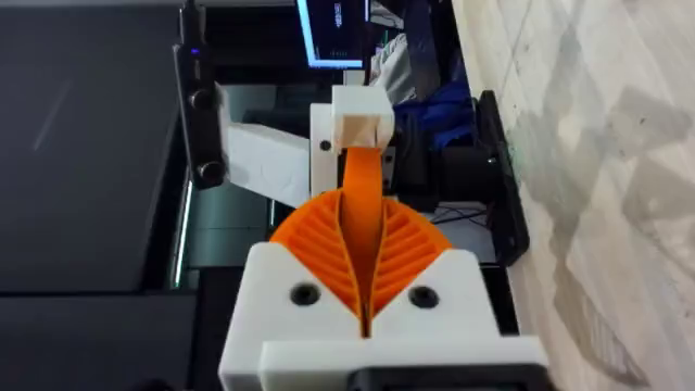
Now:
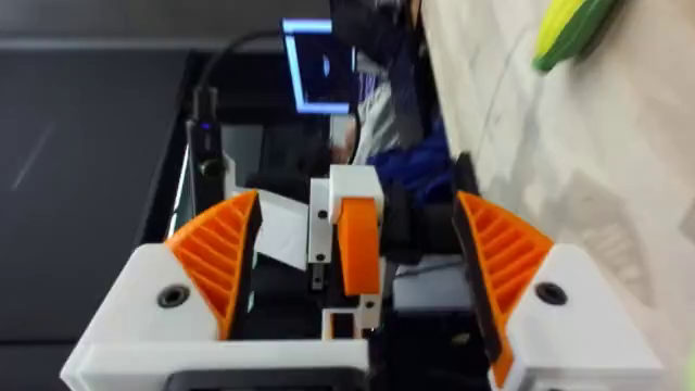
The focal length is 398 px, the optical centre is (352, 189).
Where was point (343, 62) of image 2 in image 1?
[356, 13]
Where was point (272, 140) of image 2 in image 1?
[284, 100]
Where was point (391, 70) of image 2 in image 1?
[406, 16]
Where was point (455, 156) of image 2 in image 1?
[476, 97]
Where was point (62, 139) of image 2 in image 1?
[75, 101]
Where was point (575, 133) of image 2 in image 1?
[626, 43]
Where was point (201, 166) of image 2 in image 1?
[191, 97]
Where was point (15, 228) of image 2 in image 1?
[37, 190]
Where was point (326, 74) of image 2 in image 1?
[338, 25]
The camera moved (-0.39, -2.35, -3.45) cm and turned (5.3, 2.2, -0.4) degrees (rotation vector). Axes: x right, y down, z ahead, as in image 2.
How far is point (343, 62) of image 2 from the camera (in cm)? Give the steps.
In image 1: (356, 13)
Lens distortion: small
Without the rotation = (356, 13) rotated by (-5.3, -2.2, 0.4) degrees = (342, 55)
Parallax in y = 55 - 62 = -7 px, too small to triangulate
Estimated depth ≈ 192.8 cm
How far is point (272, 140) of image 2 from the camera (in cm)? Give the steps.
In image 1: (284, 100)
Lens distortion: small
Without the rotation = (284, 100) rotated by (-5.3, -2.2, 0.4) degrees = (270, 137)
Parallax in y = 137 - 140 = -3 px, too small to triangulate
Estimated depth ≈ 350.2 cm
